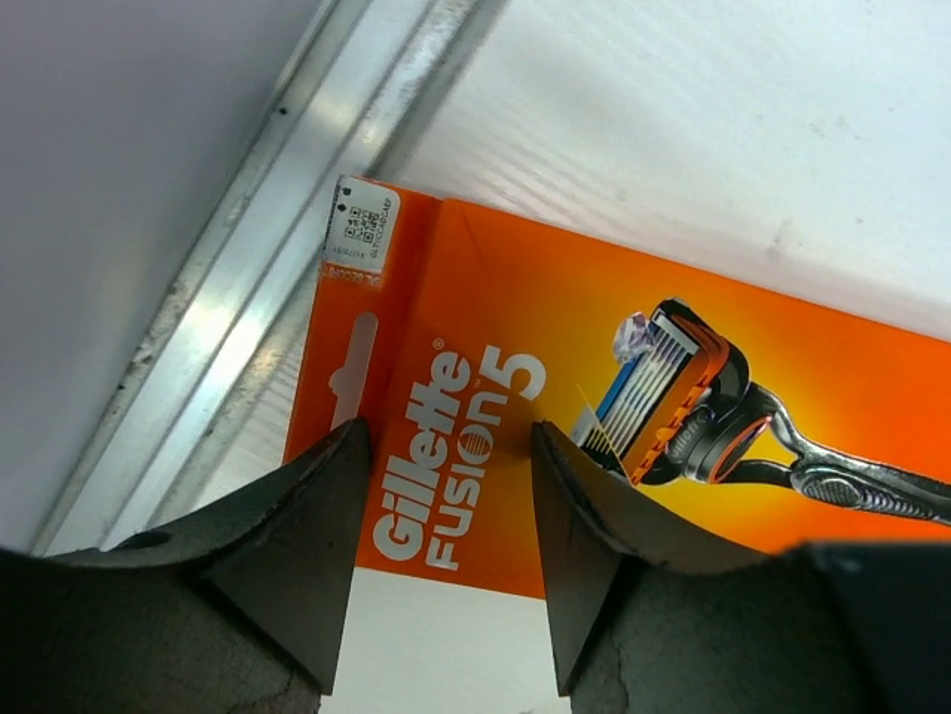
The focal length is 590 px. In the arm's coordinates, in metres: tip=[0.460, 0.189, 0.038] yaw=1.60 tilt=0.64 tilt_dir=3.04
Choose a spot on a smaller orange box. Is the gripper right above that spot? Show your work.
Smaller orange box: pixel (464, 320)
Going straight down, the gripper lands at: (452, 428)
Gap right in the picture ≈ 0.004 m
Gap up in the picture ≈ 0.028 m
Picture right, in the arm's axes = (cos(yaw), sin(yaw)) = (cos(1.60), sin(1.60)) = (-0.029, 1.000)
Picture up, in the arm's axes = (-sin(yaw), cos(yaw)) = (-1.000, -0.029)
Move = gap right · picture right + gap up · picture up = 0.004 · (-0.029, 1.000) + 0.028 · (-1.000, -0.029) = (-0.028, 0.003) m
Target = tip + move = (0.460, 0.189) + (-0.028, 0.003) = (0.432, 0.192) m
Distance to move = √((-0.028)² + 0.003²) = 0.028 m
Lined up (within 0.02 m)? 0.028 ≥ 0.02, so no
